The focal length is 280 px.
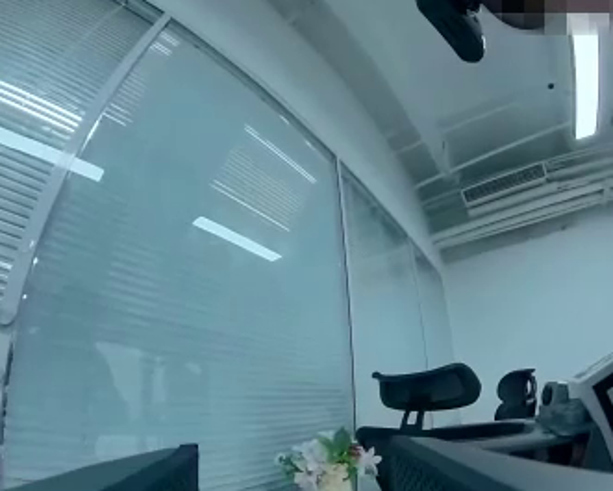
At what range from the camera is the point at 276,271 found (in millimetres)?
897

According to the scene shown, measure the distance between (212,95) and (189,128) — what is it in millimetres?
230

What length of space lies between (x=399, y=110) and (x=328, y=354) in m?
2.384

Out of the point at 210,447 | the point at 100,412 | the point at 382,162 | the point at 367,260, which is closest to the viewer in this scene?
the point at 100,412

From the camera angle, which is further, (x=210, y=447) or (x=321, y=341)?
(x=321, y=341)

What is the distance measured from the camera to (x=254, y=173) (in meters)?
0.981

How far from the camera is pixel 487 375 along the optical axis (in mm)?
2385

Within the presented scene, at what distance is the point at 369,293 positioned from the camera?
1388 mm

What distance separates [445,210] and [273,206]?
2.892 m

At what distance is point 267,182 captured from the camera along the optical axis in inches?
40.06

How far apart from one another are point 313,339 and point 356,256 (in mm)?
590

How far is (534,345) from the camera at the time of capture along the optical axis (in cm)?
227.3

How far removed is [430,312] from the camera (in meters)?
2.263

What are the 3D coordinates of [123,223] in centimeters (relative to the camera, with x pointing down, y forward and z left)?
(-6.1, 55.3, 40.1)

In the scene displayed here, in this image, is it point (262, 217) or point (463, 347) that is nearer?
point (262, 217)

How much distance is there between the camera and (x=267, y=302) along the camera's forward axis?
2.679ft

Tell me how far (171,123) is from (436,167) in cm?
284.9

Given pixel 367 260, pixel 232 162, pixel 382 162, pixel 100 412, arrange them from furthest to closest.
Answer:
pixel 382 162, pixel 367 260, pixel 232 162, pixel 100 412

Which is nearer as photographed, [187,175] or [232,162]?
[187,175]

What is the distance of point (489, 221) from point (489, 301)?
861 millimetres

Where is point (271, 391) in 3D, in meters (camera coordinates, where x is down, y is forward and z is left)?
(0.409, 0.708, 0.098)

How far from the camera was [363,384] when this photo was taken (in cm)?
108.0

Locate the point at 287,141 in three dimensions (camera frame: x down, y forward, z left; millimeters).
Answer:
(-465, 1241, 79)
